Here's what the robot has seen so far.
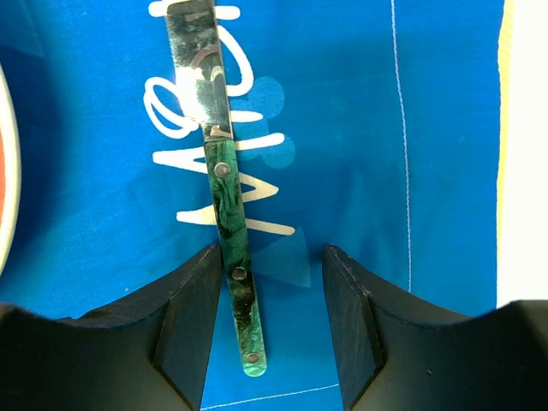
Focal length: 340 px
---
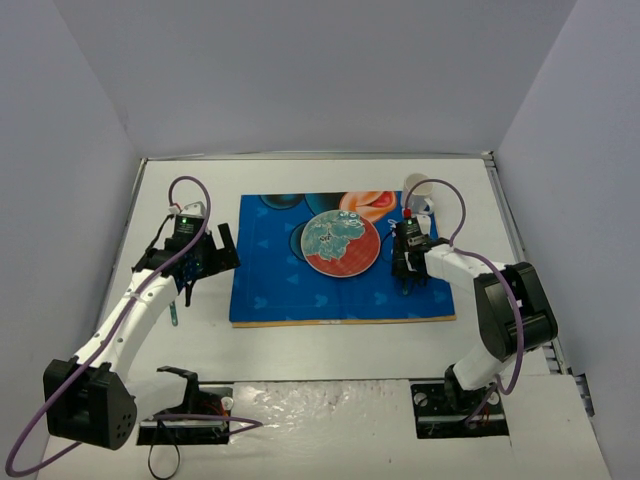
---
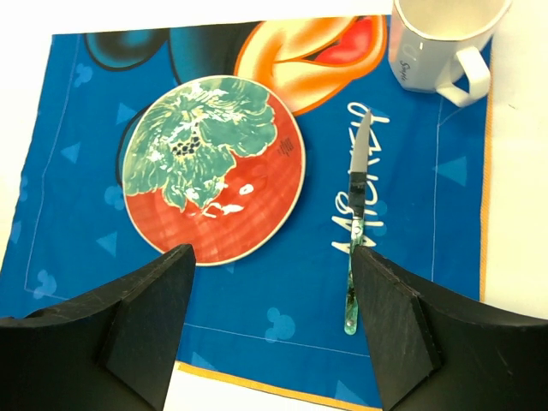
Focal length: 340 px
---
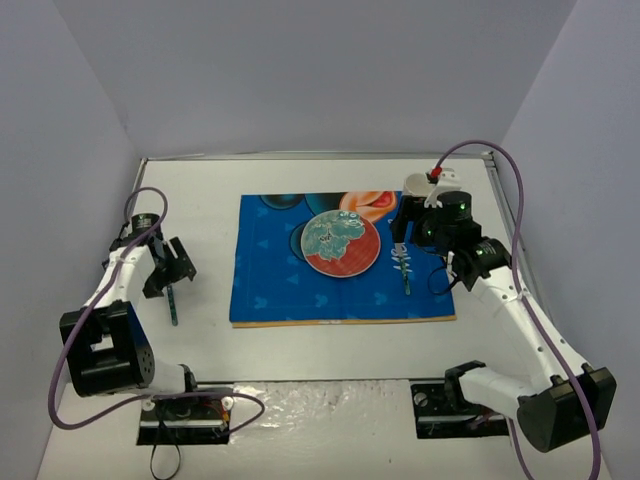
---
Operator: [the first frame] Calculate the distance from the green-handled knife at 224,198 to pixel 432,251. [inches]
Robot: 3.9 in
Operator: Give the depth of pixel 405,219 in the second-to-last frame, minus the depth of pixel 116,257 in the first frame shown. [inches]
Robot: 7.6 in
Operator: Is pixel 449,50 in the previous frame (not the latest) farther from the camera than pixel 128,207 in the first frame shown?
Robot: yes
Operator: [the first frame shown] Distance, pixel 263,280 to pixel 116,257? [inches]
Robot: 2.6 in
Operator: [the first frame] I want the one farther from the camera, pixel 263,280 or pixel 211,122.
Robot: pixel 263,280
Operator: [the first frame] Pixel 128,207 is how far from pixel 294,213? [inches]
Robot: 2.7 in
